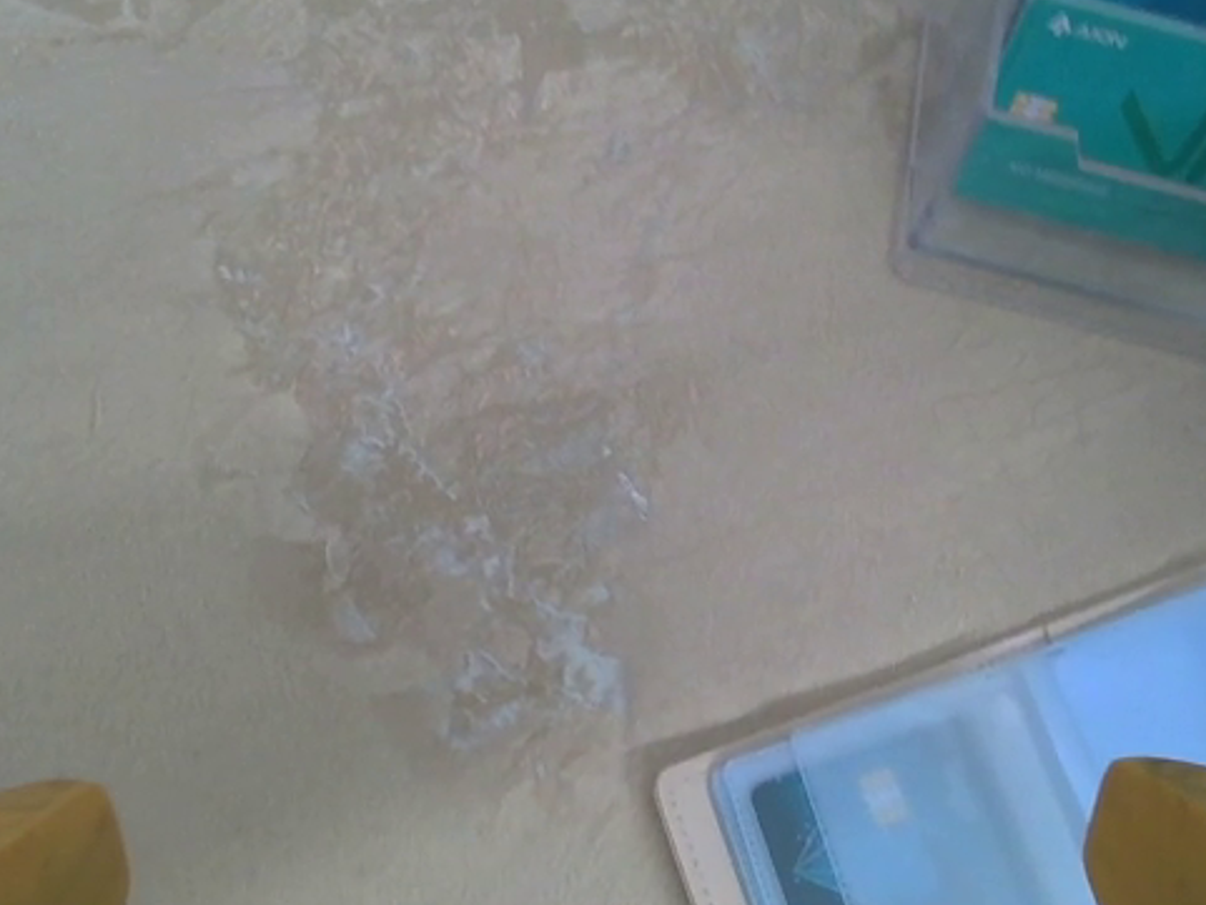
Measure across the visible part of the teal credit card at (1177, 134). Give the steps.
Actual span ≈ 5.7 cm
Edges: (1149, 244), (1205, 31)
Span in pixels = √((1205 - 1149)² + (244 - 31)²) = 220 px
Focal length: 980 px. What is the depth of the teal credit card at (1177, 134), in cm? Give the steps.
Distance from the camera = focal length · actual span / span in pixels = 980 · 5.7 / 220 = 25.4 cm
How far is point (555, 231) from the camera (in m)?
0.26
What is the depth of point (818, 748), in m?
0.21
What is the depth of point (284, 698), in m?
0.21
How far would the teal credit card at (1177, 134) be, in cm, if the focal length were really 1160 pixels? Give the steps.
Distance from the camera = focal length · actual span / span in pixels = 1160 · 5.7 / 220 = 30.1 cm
